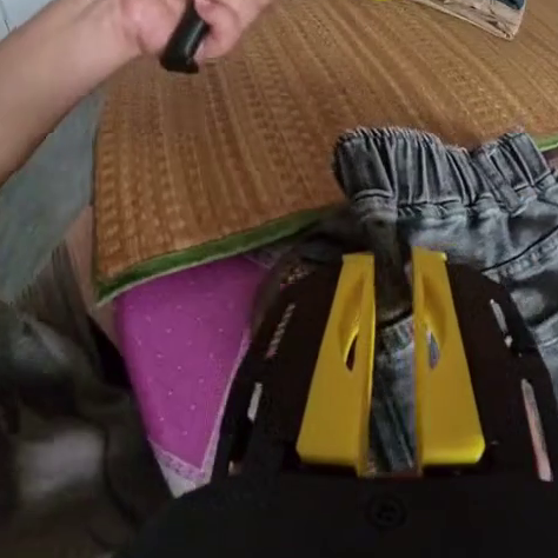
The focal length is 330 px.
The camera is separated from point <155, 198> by 34.9 cm.
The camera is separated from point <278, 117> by 37.5 cm.
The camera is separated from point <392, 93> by 38.0 cm.
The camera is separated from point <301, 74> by 40.2 cm.
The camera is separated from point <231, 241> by 32.5 cm.
